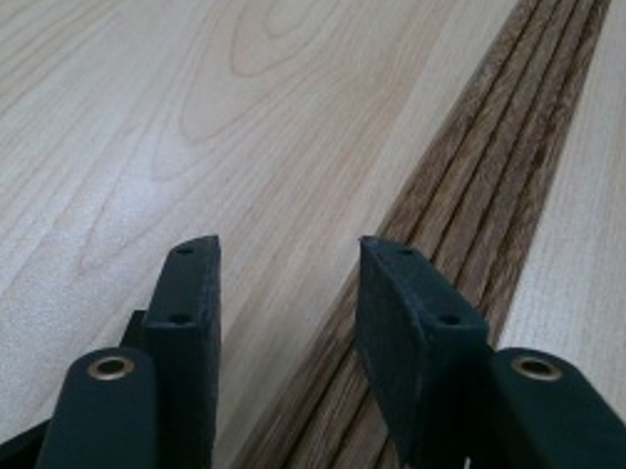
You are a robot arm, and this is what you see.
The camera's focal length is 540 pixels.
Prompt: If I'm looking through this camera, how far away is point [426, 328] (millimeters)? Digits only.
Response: 75

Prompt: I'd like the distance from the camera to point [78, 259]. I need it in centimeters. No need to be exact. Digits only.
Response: 12

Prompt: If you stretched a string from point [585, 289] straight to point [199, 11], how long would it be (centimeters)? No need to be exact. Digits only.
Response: 14

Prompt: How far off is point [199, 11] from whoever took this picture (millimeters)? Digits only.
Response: 170

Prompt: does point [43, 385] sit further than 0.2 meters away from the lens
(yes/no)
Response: no

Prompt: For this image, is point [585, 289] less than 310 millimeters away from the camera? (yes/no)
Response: yes

